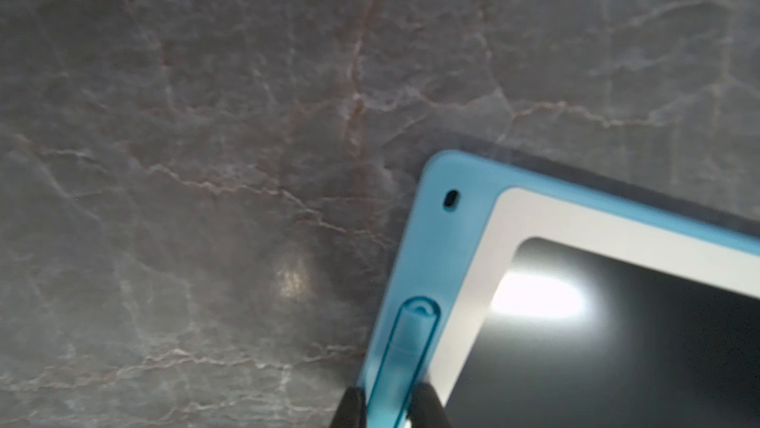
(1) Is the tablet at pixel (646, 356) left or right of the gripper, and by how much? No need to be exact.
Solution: It's 7 cm to the right.
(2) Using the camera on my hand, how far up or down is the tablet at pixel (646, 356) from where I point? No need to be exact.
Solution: Should be 2 cm up.
